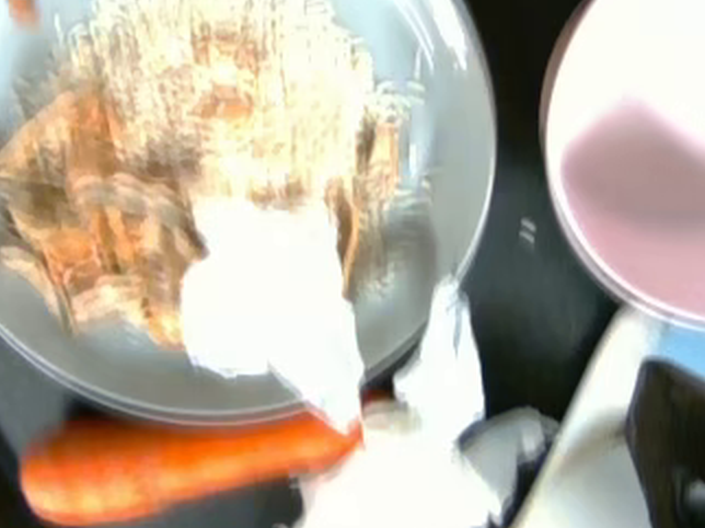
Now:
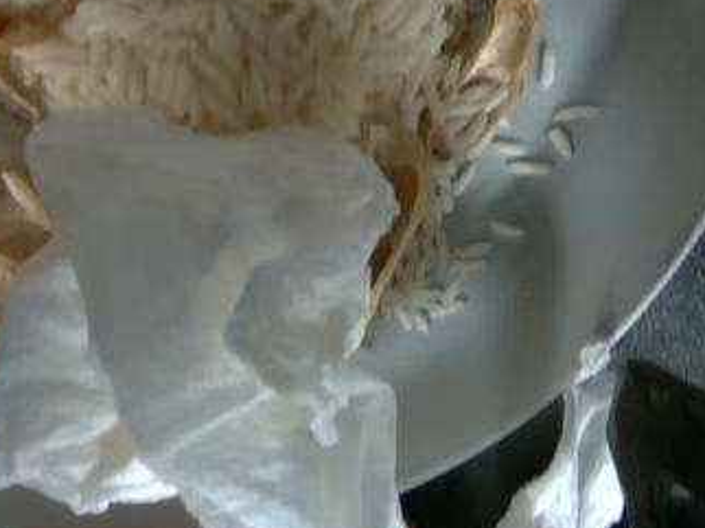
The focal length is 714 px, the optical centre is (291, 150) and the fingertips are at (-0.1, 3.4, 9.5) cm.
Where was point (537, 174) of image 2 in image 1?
[419, 202]
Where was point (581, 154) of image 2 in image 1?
[436, 192]
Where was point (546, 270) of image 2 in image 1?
[429, 248]
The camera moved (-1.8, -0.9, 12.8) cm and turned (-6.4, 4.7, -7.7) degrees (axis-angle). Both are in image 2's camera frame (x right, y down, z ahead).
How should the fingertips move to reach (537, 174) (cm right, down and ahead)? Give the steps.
Same point in image 1: (419, 202)
Lens distortion: small
With the camera's turn undone = (419, 202) rotated by (6.4, -4.7, 7.7) degrees = (356, 135)
Parallax in x = 356 - 537 = -181 px
Pixels from centre = 356 - 291 = 65 px
Depth = (focal length · move right - pixels from centre · move ahead) / parallax = (714 · (-1.8) - 65 · 12.8) / (-181) = (-1285.2 - 832) / (-181) = -2117.2 / (-181) = 11.7 cm
Right of the camera = (x - centre x) · depth / focal length = (537 - 291) · 11.7 / 714 = 4.0 cm
Down from the camera = (y - centre y) · depth / focal length = (174 - 150) · 11.7 / 714 = 0.4 cm
Offset = (right, down, depth) - fingertips = (4.0, 0.4, 11.7) - (-0.1, 3.4, 9.5) = (4.1, -3.0, 2.2) cm
Between the fingers? no
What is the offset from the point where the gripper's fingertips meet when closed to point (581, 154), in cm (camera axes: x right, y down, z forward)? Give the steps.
Same point in image 1: (436, 192)
Lens distortion: small
With the camera's turn undone = (436, 192) rotated by (6.4, -4.7, 7.7) degrees = (374, 127)
Parallax in x = 374 - 581 = -207 px
Pixels from centre = 374 - 291 = 83 px
Depth = (focal length · move right - pixels from centre · move ahead) / parallax = (714 · (-1.8) - 83 · 12.8) / (-207) = (-1285.2 - 1062.4) / (-207) = -2347.6 / (-207) = 11.3 cm
Right of the camera = (x - centre x) · depth / focal length = (581 - 291) · 11.3 / 714 = 4.6 cm
Down from the camera = (y - centre y) · depth / focal length = (154 - 150) · 11.3 / 714 = 0.1 cm
Offset = (right, down, depth) - fingertips = (4.6, 0.1, 11.3) - (-0.1, 3.4, 9.5) = (4.7, -3.3, 1.8) cm
Between the fingers? no
